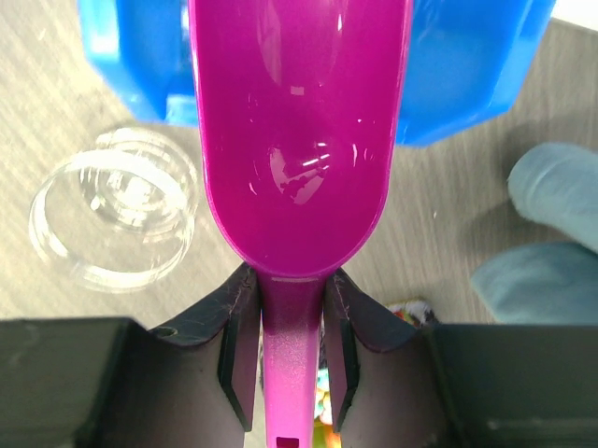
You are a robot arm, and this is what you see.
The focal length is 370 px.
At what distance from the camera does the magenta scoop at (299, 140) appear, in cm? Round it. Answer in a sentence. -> The depth of the magenta scoop at (299, 140) is 11 cm.
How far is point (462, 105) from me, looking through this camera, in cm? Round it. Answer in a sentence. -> In this image, the depth of point (462, 105) is roughly 15 cm.
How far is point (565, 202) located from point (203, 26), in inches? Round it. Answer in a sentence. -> Point (565, 202) and point (203, 26) sit about 9 in from each other.
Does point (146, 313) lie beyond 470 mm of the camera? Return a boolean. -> false
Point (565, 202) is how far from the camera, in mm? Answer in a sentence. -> The distance between the lens and point (565, 202) is 216 mm.
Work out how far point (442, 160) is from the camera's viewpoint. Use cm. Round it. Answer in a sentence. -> Relative to the camera, point (442, 160) sits at a depth of 28 cm.
